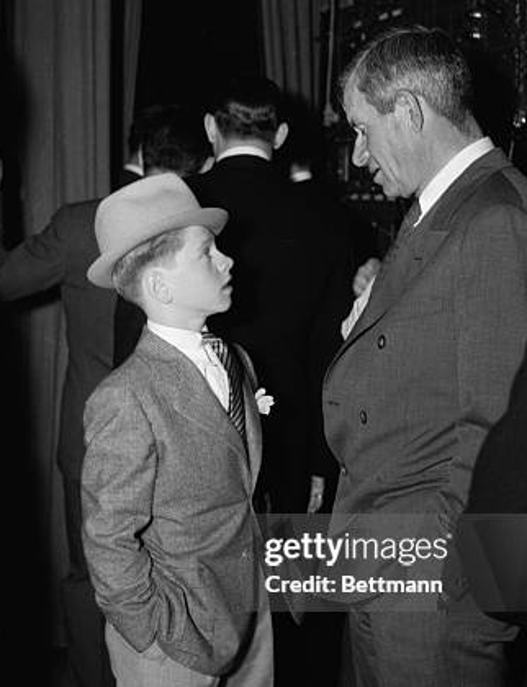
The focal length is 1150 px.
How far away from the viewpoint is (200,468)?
2.14 metres

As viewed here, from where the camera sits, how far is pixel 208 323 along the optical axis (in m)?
3.11

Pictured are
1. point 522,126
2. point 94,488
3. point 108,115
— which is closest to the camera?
point 94,488

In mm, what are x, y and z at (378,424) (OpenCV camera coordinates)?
(217, 152, 2160)

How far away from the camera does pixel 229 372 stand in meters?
2.27

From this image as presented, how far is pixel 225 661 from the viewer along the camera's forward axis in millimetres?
2140

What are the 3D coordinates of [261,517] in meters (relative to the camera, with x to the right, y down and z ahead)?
(-0.01, 0.37, 2.43)

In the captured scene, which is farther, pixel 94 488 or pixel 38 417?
pixel 38 417

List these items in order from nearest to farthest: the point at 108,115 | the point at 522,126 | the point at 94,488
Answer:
the point at 94,488
the point at 522,126
the point at 108,115

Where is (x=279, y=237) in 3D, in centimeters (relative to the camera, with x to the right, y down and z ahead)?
(4, -28, 312)

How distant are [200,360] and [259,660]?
24.1 inches

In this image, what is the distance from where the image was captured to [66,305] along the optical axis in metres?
3.46

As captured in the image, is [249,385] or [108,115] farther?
[108,115]

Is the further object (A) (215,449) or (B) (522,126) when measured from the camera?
(B) (522,126)

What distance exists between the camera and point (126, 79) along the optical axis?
4.60m

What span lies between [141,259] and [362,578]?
2.41ft

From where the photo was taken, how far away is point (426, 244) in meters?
2.15

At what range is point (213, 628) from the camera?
2148 mm

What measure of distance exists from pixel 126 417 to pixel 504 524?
813 mm

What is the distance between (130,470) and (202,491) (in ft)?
0.53

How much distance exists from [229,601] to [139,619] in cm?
22

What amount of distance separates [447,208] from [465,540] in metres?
0.78

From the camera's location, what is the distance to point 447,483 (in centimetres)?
207
